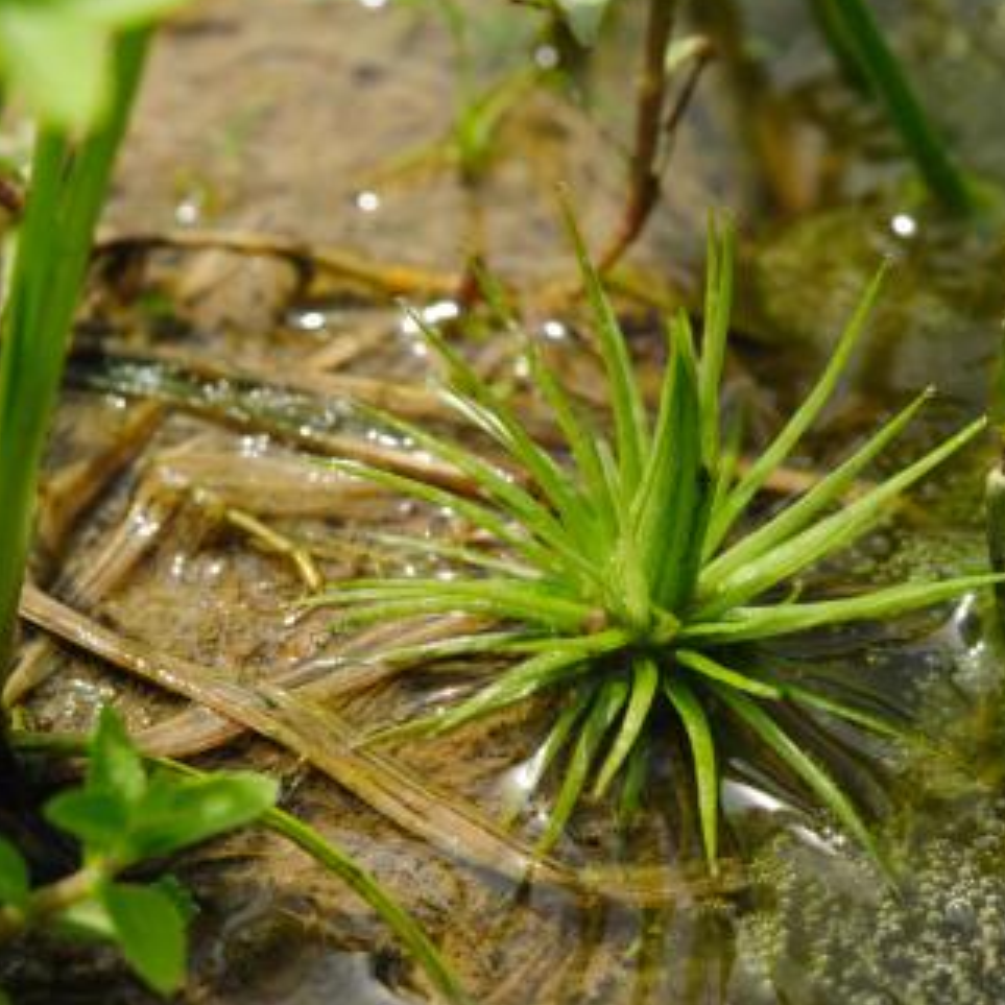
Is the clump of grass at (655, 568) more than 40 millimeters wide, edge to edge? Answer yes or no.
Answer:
yes
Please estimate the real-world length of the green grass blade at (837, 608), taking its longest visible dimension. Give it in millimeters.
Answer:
26 millimeters
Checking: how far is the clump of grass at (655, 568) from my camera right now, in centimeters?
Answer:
30.9 centimeters
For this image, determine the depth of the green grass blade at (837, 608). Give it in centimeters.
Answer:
30.9 centimeters
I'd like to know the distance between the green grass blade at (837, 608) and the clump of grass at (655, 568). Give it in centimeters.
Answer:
1.6 centimeters
